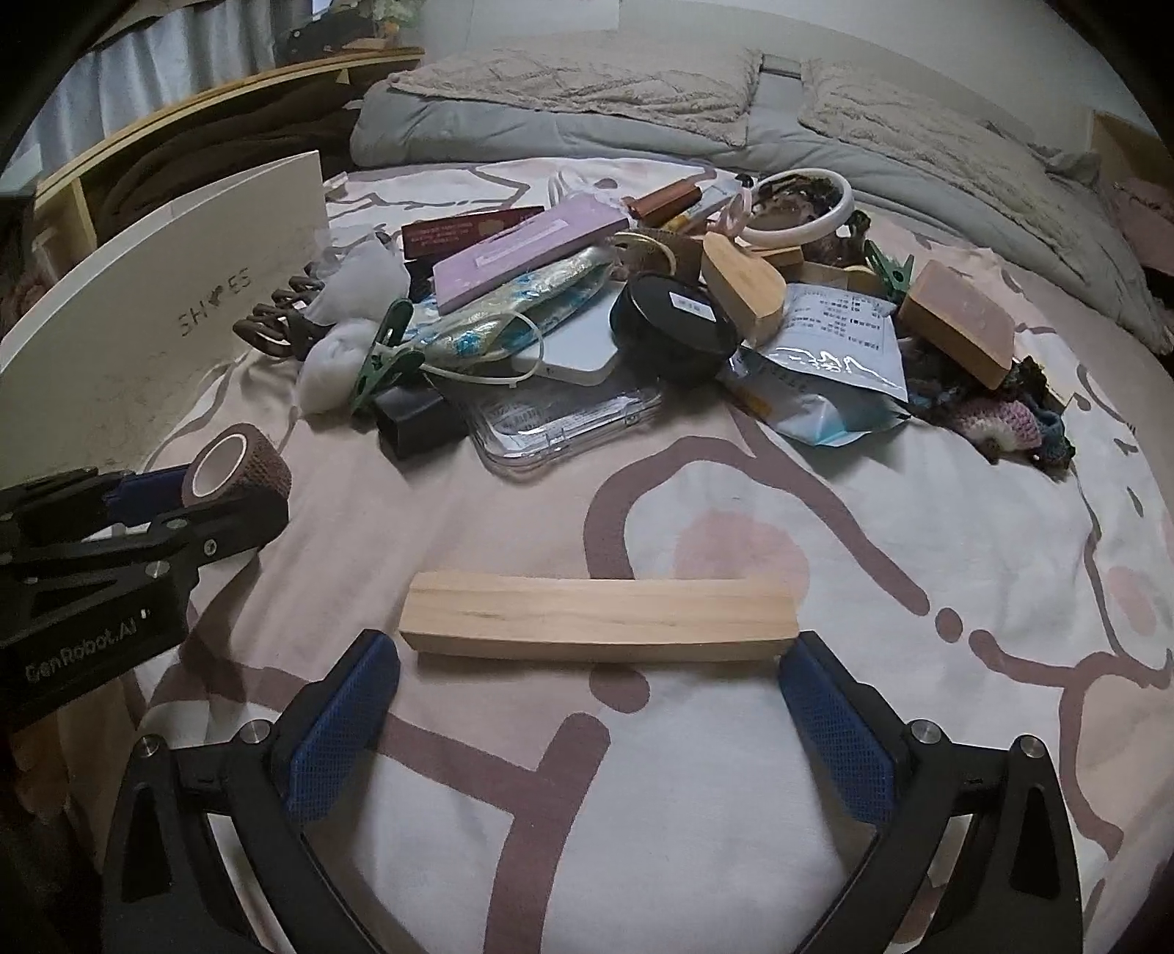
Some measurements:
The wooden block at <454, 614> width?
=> Approx. 2 centimetres
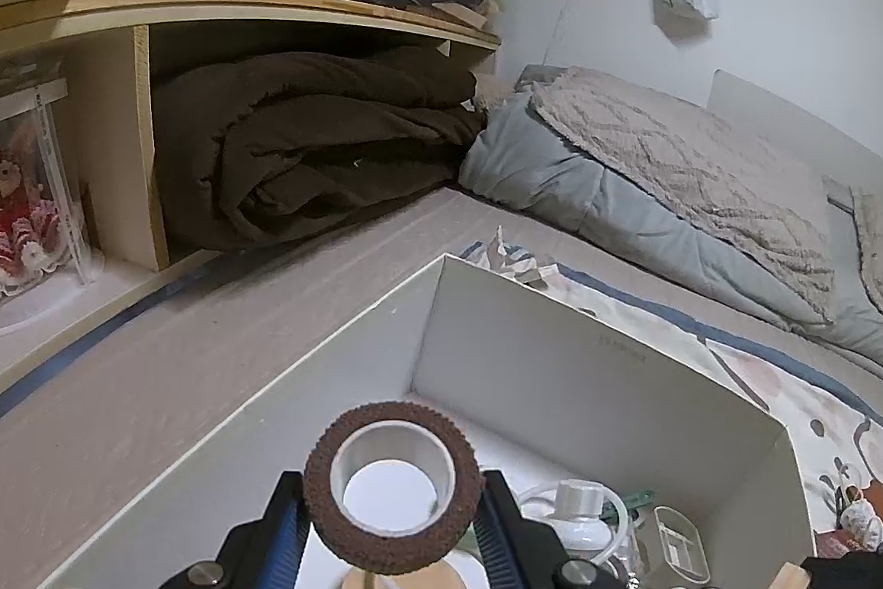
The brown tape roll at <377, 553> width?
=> Approx. 4 centimetres
